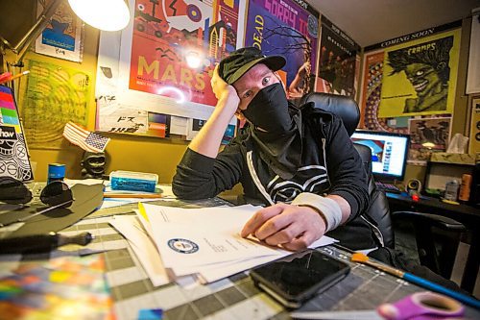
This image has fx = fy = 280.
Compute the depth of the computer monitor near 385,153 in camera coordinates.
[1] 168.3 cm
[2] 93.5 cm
1
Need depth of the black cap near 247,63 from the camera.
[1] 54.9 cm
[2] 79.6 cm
2
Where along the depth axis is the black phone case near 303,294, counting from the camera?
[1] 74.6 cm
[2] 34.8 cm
2
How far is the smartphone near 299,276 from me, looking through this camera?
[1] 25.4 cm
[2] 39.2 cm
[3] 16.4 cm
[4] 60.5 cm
2
